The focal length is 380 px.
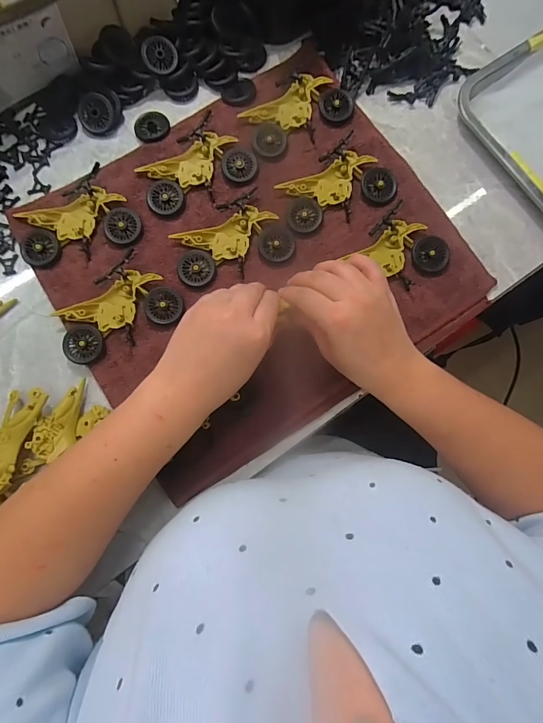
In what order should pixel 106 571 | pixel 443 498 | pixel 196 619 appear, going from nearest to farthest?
pixel 196 619, pixel 443 498, pixel 106 571

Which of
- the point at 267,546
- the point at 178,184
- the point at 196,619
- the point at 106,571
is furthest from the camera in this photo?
the point at 178,184

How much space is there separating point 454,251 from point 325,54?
26.7cm

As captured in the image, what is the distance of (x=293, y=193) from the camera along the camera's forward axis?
1.294 feet

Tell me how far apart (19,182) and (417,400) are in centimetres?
46.1

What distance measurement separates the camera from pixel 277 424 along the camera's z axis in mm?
365

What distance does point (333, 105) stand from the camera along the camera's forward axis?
40.7 cm

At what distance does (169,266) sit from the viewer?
384 millimetres

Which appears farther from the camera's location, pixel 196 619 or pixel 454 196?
pixel 454 196

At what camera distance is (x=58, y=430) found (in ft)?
1.144

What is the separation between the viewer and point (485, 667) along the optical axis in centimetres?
17.0

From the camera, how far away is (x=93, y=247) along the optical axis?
38.6cm

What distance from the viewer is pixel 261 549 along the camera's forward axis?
23.2 centimetres

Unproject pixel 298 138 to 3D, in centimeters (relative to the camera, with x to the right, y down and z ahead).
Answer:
(3.0, -24.2, 40.9)

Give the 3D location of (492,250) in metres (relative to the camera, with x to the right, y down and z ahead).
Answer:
(0.233, -0.117, 0.397)

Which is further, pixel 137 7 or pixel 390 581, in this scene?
pixel 137 7

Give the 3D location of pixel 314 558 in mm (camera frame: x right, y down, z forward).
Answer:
(25, 117, 223)

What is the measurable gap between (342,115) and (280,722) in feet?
1.625

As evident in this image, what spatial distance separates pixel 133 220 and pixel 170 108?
14.8cm

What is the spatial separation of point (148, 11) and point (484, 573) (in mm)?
590

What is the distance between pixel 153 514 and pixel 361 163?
1.347 ft

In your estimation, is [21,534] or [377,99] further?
[377,99]

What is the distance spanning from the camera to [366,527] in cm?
23.6
